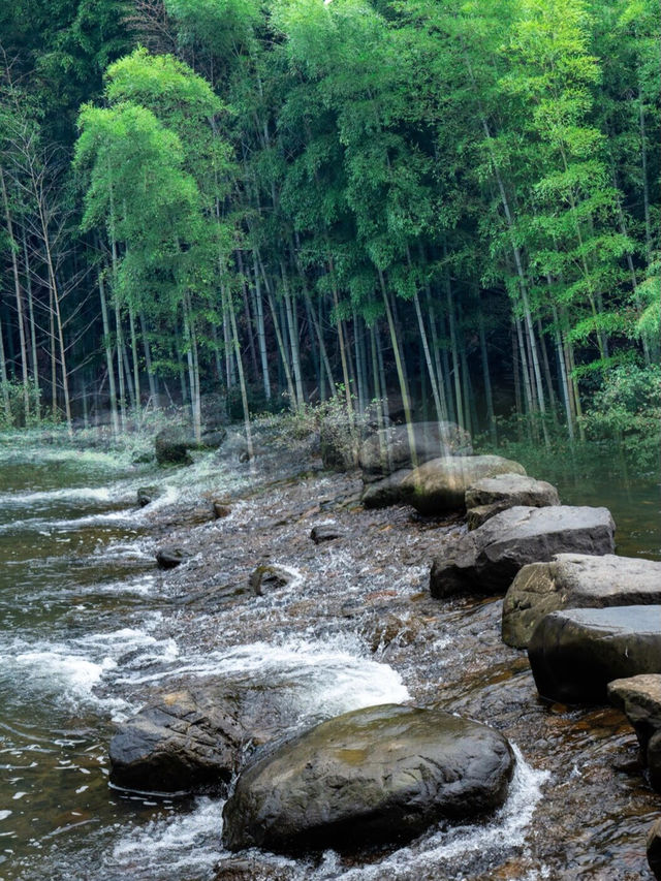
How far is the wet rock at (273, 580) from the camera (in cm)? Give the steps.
Endpoints: (249, 579), (292, 579)
True size ≈ 39.2 cm
Apparent size = 292 - 249 = 43 px
Focal length ≈ 850 px
Depth = focal length × true size / apparent size = 850 × 39.2 / 43 = 774.9 cm
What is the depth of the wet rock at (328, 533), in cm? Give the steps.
Endpoints: (310, 538), (340, 530)
True size ≈ 34.5 cm
Apparent size = √((340 - 310)² + (538 - 530)²) = 31 px
Depth = focal length × true size / apparent size = 850 × 34.5 / 31 = 946.0 cm
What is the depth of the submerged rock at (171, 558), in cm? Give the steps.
Endpoints: (155, 555), (187, 555)
True size ≈ 35.9 cm
Apparent size = 187 - 155 = 32 px
Depth = focal length × true size / apparent size = 850 × 35.9 / 32 = 953.6 cm
